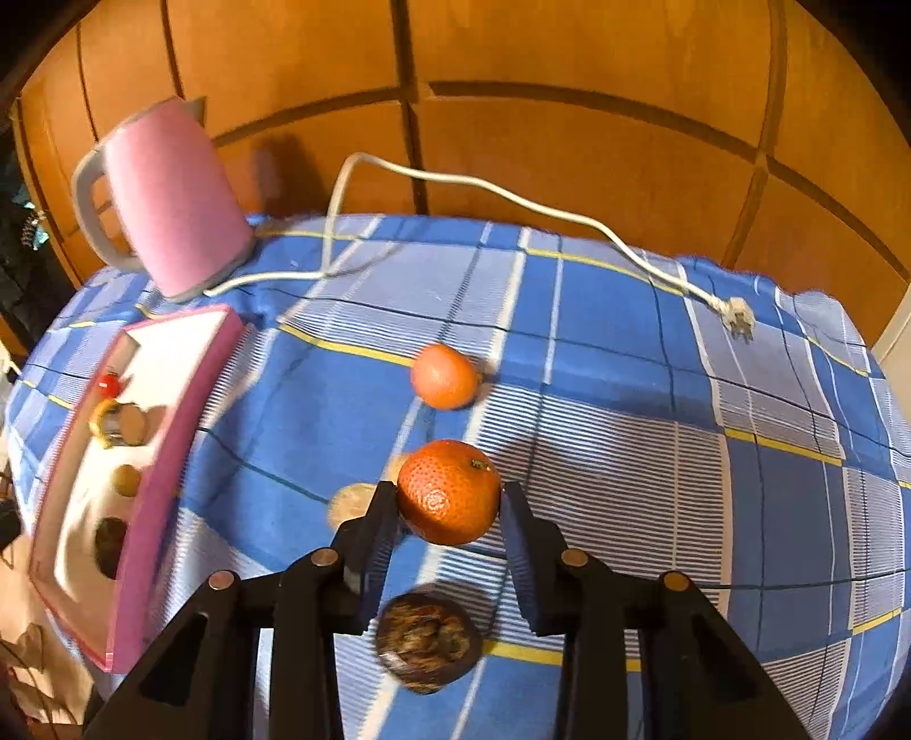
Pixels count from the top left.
Q: the depth at the pink kettle seen at column 188, row 232?
Options: 0.445 m | 0.755 m | 0.263 m | 1.280 m
A: 0.263 m
Q: Edge to edge, how wide is the orange seen at column 447, row 484?
Options: 0.034 m | 0.017 m
A: 0.034 m
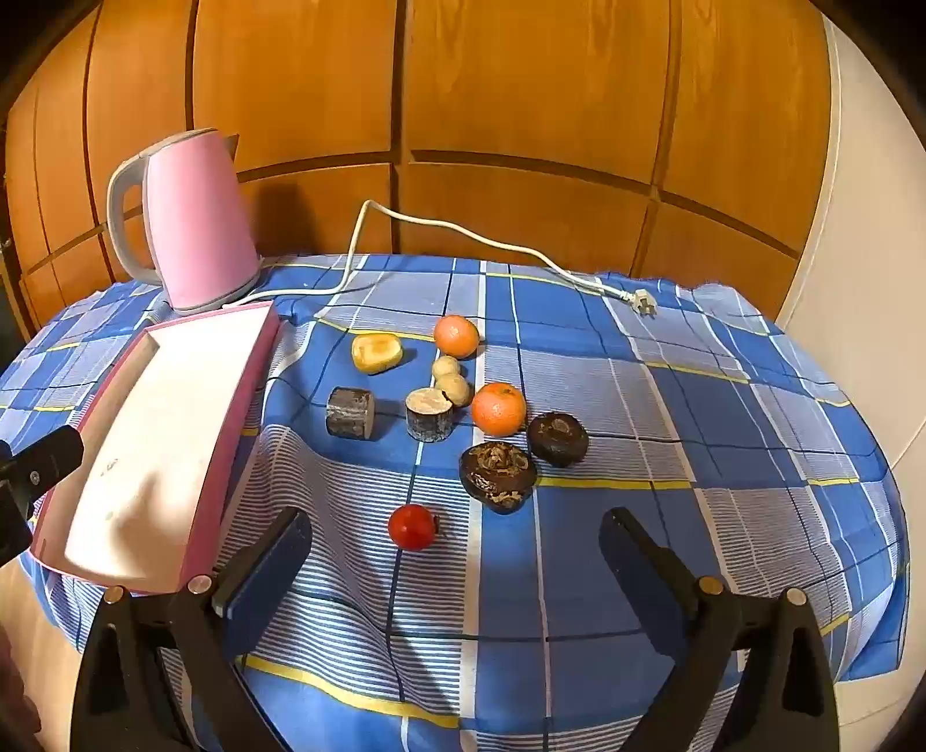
Q: the depth at the blue checked cloth seen at column 503, row 636?
Options: 0.074 m | 0.209 m | 0.104 m | 0.148 m
A: 0.148 m
Q: Edge to edge, how wide is the cherry tomato seen at column 412, row 526?
Options: 0.026 m | 0.008 m | 0.014 m
A: 0.026 m
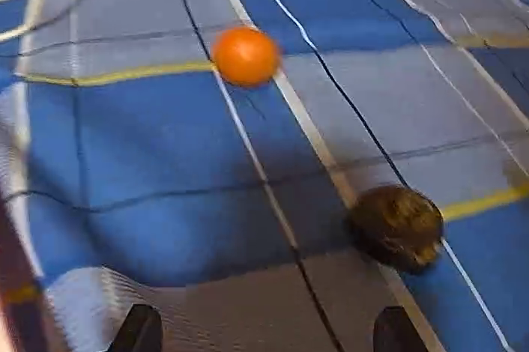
Q: the depth at the orange fruit seen at column 246, row 57?
Options: 0.397 m | 0.271 m | 0.582 m
A: 0.271 m
Q: Edge to edge, how wide is the orange fruit seen at column 246, row 57?
Options: 0.083 m | 0.169 m | 0.041 m
A: 0.041 m
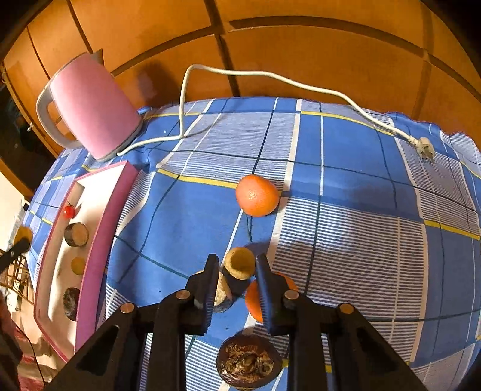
Q: the depth at the orange seen at column 258, row 197?
Options: 0.342 m | 0.156 m | 0.071 m
A: 0.156 m
